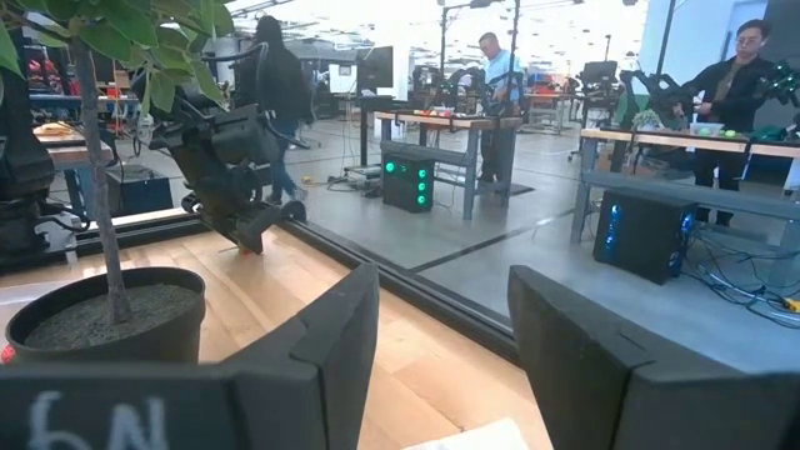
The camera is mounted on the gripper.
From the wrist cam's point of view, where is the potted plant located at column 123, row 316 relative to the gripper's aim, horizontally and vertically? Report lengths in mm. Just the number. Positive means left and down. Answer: [227, 120]
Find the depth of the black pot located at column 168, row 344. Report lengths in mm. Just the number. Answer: 294
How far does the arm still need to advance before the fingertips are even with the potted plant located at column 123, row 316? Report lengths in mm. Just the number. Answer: 167
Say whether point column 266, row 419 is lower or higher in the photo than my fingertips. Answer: lower
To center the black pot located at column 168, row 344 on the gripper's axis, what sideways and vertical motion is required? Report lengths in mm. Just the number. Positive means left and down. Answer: [183, 130]
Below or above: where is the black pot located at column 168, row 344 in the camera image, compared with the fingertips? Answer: below
